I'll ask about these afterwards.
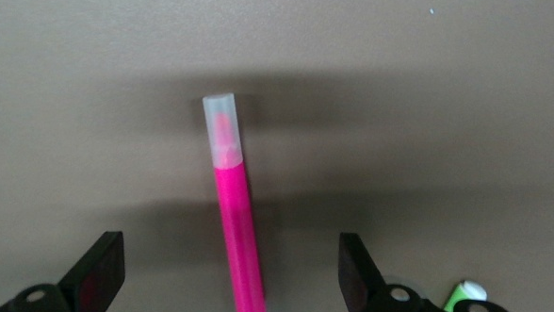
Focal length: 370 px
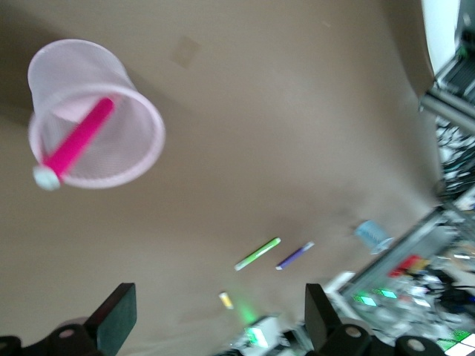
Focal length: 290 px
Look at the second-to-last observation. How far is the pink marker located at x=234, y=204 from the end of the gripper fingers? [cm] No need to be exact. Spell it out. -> Three centimetres.
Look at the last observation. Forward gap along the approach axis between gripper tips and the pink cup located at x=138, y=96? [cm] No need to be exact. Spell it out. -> Five centimetres.
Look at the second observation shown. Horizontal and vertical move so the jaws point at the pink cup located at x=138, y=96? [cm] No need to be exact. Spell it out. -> Six centimetres left; twelve centimetres up.
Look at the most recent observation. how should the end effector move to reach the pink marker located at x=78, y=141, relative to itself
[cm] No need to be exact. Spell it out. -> Eleven centimetres left; nine centimetres up; six centimetres forward.
